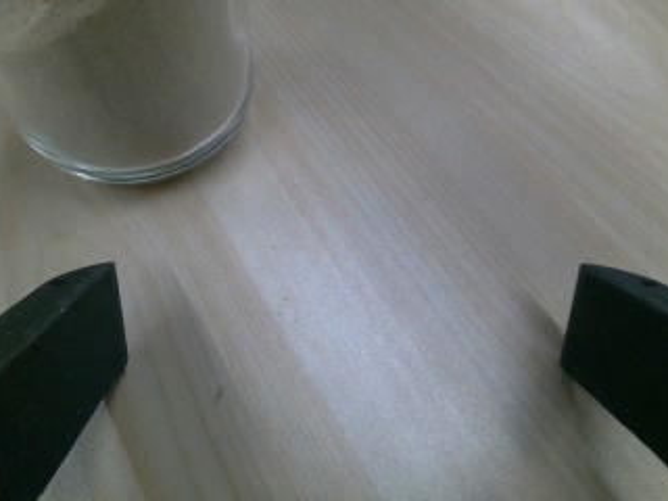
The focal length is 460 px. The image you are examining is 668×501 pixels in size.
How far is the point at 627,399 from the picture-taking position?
78 mm

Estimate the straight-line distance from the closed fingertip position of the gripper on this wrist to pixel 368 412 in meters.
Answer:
0.04

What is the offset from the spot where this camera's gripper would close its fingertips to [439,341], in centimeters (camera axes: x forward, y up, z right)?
(1.9, -1.9, 2.9)

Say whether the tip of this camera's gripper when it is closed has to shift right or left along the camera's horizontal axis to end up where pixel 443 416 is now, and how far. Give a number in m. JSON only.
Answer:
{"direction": "right", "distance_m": 0.028}

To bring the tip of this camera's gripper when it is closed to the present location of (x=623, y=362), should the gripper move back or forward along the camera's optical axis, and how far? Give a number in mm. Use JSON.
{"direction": "back", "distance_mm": 35}

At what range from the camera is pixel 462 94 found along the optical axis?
0.17 m

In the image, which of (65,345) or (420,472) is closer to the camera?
(65,345)

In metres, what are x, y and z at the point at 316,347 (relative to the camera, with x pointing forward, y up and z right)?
(0.129, -0.028, -0.005)

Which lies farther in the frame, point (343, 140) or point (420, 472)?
point (343, 140)

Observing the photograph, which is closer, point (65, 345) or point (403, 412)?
point (65, 345)

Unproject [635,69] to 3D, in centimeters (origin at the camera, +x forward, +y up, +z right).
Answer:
(18.4, 7.0, 11.7)

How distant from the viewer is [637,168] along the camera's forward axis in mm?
162

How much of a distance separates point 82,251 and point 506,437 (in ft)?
0.44

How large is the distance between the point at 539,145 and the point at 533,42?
5.3 centimetres

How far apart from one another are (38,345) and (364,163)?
0.381ft

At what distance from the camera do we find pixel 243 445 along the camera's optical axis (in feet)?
0.38

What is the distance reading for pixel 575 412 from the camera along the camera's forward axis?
0.337 ft

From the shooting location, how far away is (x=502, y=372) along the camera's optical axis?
0.13m

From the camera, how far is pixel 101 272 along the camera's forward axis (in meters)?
0.09

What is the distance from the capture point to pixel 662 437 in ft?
0.24

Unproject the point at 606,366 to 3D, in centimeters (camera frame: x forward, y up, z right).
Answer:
(8.2, -2.0, 4.7)

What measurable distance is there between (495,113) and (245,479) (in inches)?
5.77

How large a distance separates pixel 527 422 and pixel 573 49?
0.489 feet

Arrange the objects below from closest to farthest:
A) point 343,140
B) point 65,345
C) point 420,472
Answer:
1. point 65,345
2. point 420,472
3. point 343,140

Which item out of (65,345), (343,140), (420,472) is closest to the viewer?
(65,345)

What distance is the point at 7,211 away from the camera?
0.466ft

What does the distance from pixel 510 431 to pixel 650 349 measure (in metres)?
0.06
